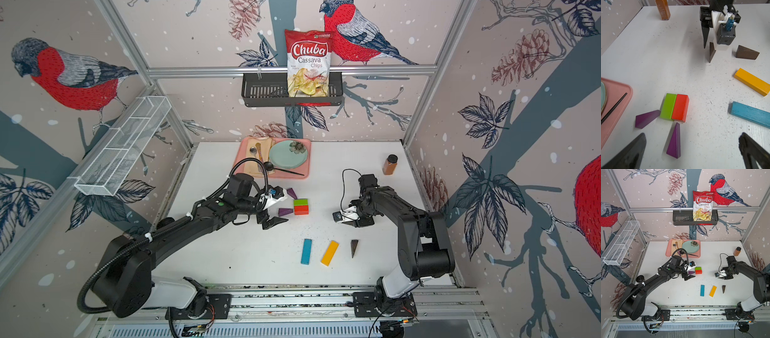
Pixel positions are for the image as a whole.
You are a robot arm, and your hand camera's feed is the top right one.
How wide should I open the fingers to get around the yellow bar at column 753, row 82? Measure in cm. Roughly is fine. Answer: about 3 centimetres
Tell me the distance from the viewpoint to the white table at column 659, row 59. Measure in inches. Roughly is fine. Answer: about 14 inches
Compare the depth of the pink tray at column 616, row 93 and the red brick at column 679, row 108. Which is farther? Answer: the pink tray
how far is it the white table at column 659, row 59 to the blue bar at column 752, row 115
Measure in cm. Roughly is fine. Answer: about 34 centimetres
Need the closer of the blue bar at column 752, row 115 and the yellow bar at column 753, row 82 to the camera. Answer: the blue bar
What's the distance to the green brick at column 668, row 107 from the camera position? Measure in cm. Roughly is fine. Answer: about 24 centimetres
